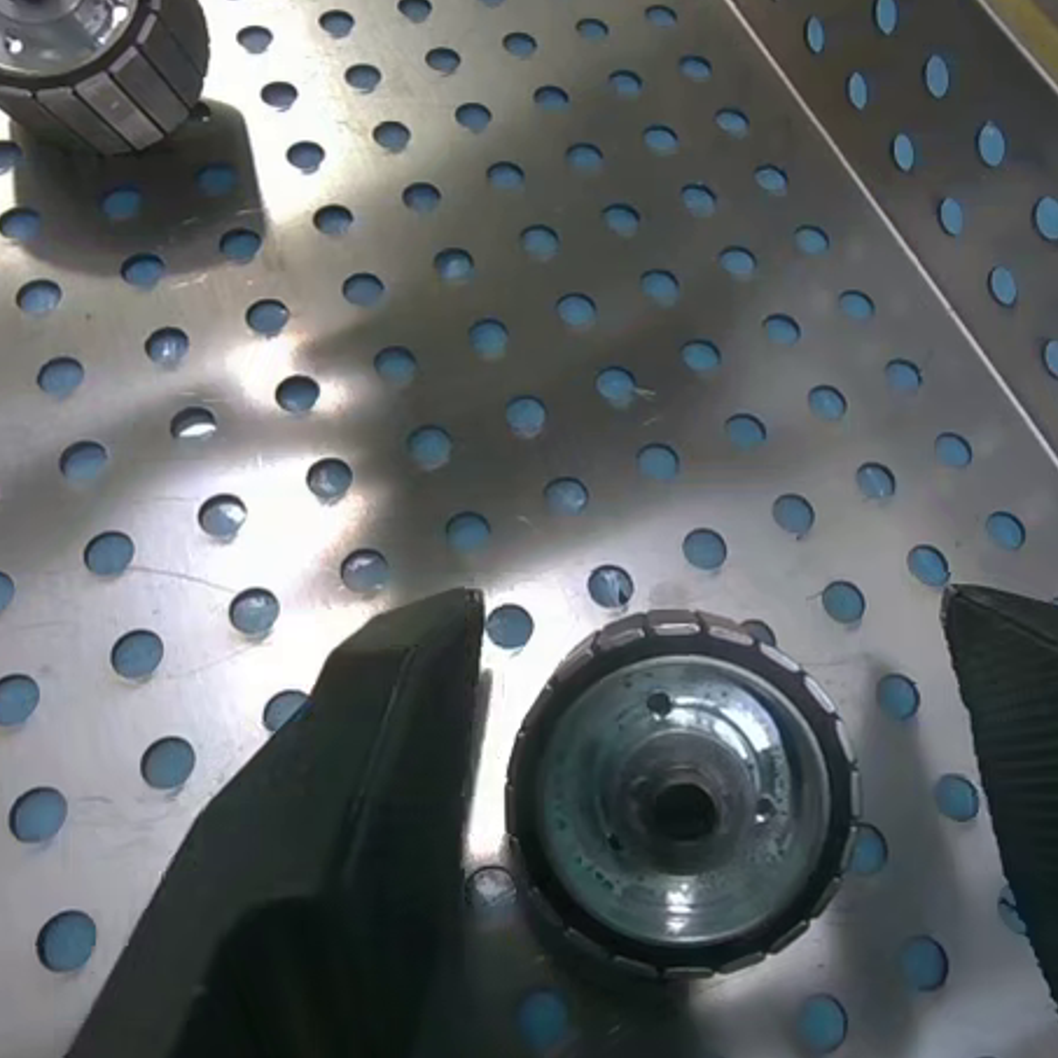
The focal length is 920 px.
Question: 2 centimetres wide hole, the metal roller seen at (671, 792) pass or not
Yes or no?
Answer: no

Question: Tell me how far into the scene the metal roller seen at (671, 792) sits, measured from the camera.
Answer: approximately 3.7 inches

